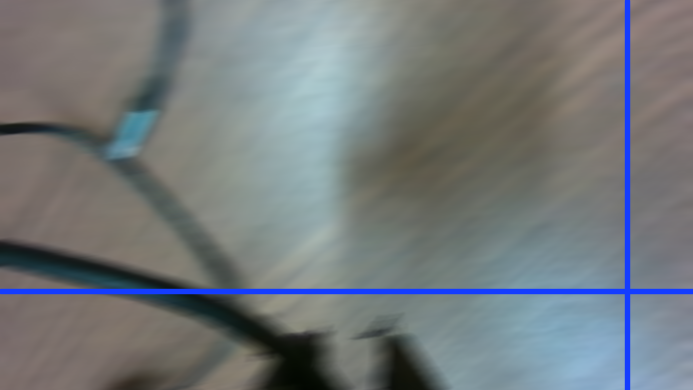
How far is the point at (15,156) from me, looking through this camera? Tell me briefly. Estimated at 21.6 cm.
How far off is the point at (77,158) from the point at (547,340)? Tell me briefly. Roughly 25.1 cm.
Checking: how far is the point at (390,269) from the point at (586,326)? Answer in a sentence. It comes to 10.1 cm.
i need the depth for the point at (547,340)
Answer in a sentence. It's roughly 21.1 cm from the lens.
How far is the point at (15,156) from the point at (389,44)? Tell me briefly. 19.2 cm or so.
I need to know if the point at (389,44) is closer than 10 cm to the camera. No.
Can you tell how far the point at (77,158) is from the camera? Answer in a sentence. It's roughly 21.3 cm from the lens.
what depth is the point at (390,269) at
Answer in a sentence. The depth is 21.0 cm.
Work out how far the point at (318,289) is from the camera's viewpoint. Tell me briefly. 21.7 cm.
